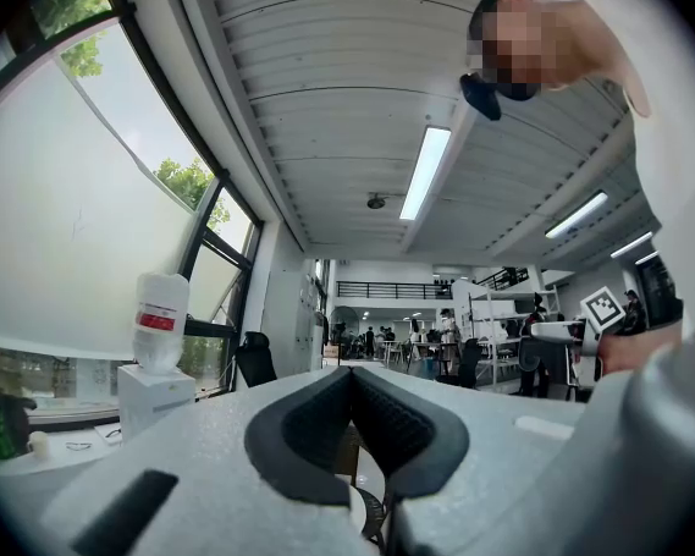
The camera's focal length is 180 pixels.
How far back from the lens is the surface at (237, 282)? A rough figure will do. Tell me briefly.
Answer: 7 ft from the camera.
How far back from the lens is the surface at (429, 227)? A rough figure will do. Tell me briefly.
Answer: 9 ft from the camera.
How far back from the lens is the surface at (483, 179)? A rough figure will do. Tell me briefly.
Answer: 6 ft from the camera.
